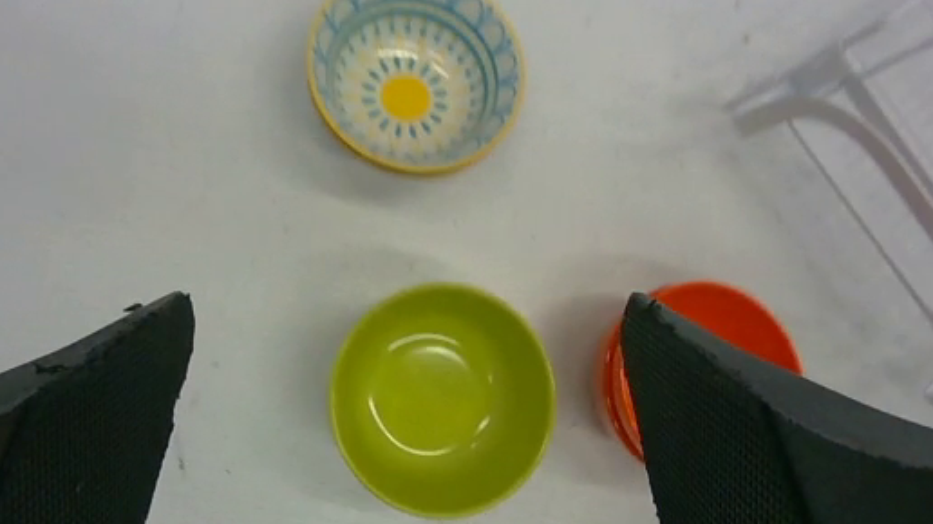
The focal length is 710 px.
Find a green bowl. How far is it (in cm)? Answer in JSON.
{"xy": [440, 387], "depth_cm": 40.0}
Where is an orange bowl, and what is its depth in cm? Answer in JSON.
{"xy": [735, 315], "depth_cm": 41.6}
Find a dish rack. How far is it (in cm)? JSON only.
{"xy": [870, 123], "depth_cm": 41.0}
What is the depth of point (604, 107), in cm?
48.4
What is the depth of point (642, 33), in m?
0.502
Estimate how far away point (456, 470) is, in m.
0.383
